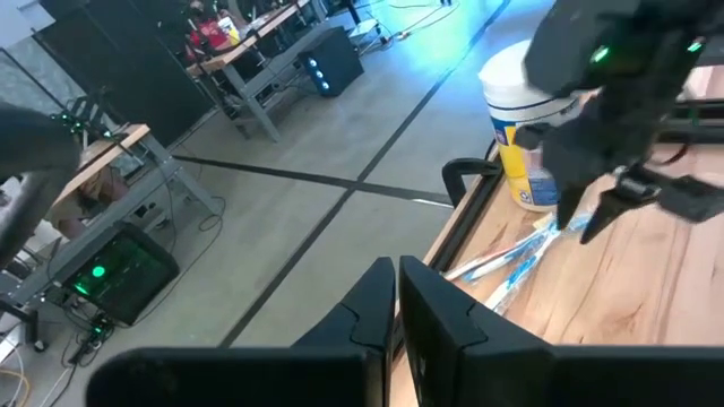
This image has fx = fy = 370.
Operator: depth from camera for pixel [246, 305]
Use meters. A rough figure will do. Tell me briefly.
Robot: The camera is separated from pixel [246, 305] by 2.09 meters.
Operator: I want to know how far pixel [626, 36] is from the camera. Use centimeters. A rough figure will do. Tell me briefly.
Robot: The distance from the camera to pixel [626, 36] is 26 centimeters.
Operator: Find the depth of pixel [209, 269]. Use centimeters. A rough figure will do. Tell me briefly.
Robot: Seen from the camera, pixel [209, 269] lies at a depth of 252 centimeters.
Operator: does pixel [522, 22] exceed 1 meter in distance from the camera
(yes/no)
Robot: yes
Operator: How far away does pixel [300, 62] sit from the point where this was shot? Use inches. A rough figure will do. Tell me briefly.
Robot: The camera sees pixel [300, 62] at a depth of 145 inches.
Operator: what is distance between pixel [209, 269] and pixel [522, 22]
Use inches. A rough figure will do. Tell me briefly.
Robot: Taking depth into account, pixel [209, 269] and pixel [522, 22] are 126 inches apart.
